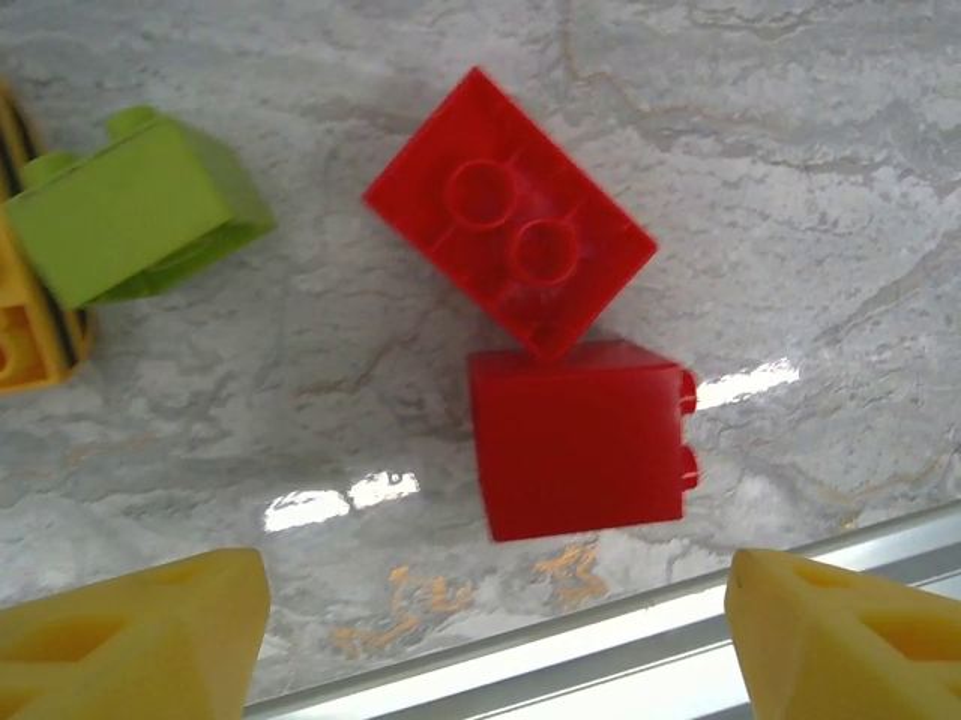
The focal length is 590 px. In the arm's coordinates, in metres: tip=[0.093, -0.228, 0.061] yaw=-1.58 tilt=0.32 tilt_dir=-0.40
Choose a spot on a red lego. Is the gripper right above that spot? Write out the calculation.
Red lego: pixel (482, 194)
Where the gripper would land: (484, 534)
Gap right in the picture ~ 0.001 m
Gap up in the picture ~ 0.063 m
Picture right, in the arm's axes = (cos(yaw), sin(yaw)) = (cos(-1.58), sin(-1.58)) = (-0.009, -1.000)
Picture up, in the arm's axes = (-sin(yaw), cos(yaw)) = (1.000, -0.009)
Move = gap right * picture right + gap up * picture up = 0.001 * (-0.009, -1.000) + 0.063 * (1.000, -0.009) = (0.063, -0.002) m
Target = tip + move = (0.093, -0.228) + (0.063, -0.002) = (0.156, -0.230) m
Distance to move = sqrt(0.063**2 + (-0.002)**2) = 0.063 m
Lined up (within 0.02 m)? 0.063 >= 0.02, so no
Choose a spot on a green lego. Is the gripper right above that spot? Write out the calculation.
Green lego: pixel (117, 224)
Where the gripper would land: (484, 534)
Gap right in the picture ~ -0.060 m
Gap up in the picture ~ 0.056 m
Picture right, in the arm's axes = (cos(yaw), sin(yaw)) = (cos(-1.58), sin(-1.58)) = (-0.009, -1.000)
Picture up, in the arm's axes = (-sin(yaw), cos(yaw)) = (1.000, -0.009)
Move = gap right * picture right + gap up * picture up = -0.060 * (-0.009, -1.000) + 0.056 * (1.000, -0.009) = (0.057, 0.059) m
Target = tip + move = (0.093, -0.228) + (0.057, 0.059) = (0.150, -0.169) m
Distance to move = sqrt(0.057**2 + 0.059**2) = 0.082 m
Lined up (within 0.02 m)? 0.082 >= 0.02, so no
